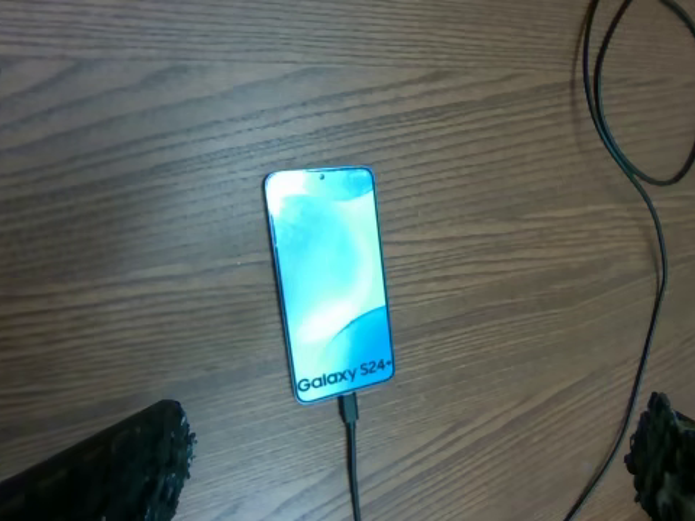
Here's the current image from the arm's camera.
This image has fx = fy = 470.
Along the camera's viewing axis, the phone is three hundred sixteen millimetres out.
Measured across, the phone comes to seventy-two millimetres.
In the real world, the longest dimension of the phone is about one hundred fifty-six millimetres.
